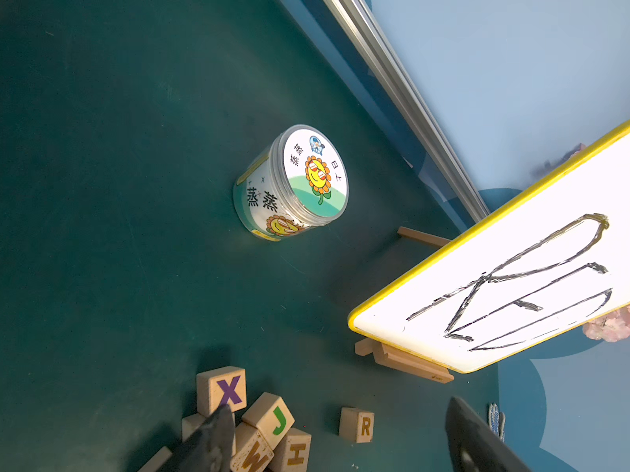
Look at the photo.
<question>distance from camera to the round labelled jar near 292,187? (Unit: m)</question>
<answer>0.212 meters</answer>
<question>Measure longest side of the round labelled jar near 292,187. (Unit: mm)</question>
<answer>112 millimeters</answer>
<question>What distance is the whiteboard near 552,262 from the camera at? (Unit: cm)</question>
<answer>26.4 centimeters</answer>
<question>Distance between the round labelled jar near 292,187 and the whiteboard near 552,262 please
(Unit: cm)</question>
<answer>26.3 centimeters</answer>
